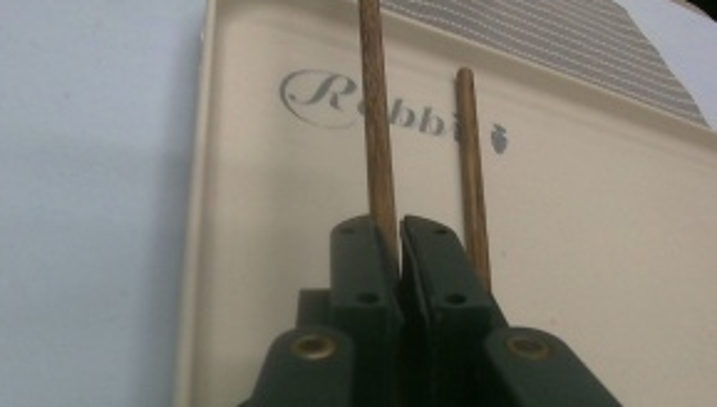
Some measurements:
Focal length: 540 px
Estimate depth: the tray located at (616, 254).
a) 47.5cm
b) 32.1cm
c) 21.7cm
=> c
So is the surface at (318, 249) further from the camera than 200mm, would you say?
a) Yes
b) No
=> b
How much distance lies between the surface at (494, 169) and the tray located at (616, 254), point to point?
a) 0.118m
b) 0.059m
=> b
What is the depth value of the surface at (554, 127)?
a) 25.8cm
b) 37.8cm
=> a
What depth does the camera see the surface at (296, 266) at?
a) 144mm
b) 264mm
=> a
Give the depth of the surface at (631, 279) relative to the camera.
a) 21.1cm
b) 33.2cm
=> a
